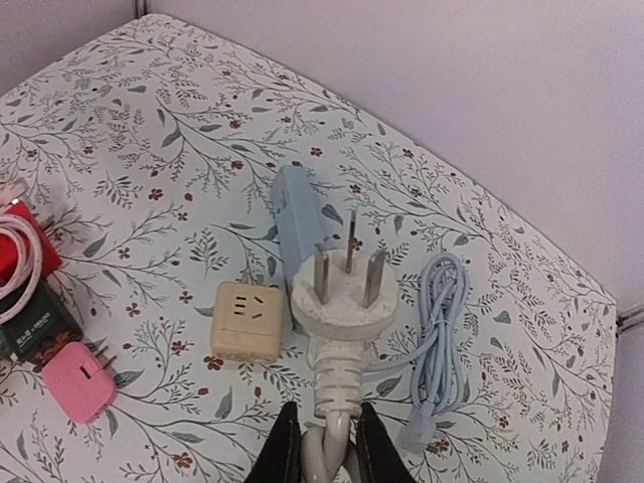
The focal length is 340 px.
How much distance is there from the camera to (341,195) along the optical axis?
0.422 m

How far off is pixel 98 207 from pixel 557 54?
57.7cm

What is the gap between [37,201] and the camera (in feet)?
1.009

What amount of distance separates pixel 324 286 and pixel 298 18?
521 millimetres

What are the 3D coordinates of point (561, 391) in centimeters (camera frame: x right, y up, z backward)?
(32.7, -20.9, -36.0)

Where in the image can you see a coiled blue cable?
(440, 332)

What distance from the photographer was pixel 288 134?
453 millimetres

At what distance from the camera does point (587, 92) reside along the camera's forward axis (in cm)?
32.0

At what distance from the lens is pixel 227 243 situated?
0.351 meters

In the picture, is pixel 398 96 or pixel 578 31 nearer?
pixel 578 31

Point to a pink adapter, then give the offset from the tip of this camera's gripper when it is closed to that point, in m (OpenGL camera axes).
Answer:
[78, 380], offset (-0.213, -0.070, -0.135)

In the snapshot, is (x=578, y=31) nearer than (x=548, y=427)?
Yes

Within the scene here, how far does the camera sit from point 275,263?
35.4cm

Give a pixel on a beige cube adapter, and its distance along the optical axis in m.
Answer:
(245, 322), 0.258 m

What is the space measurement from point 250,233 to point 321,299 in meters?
0.286

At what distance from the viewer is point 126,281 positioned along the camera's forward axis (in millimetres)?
300

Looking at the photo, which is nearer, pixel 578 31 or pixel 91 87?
pixel 578 31

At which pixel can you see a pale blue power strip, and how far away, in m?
(295, 216), 0.332 m

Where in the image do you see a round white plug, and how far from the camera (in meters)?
[340,302], 0.088 meters

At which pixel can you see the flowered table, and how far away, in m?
[151,151], 0.383 m

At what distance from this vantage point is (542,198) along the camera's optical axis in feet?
1.519

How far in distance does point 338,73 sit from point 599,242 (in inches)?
20.27

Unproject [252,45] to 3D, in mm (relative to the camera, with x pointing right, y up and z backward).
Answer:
(-127, 347, -539)
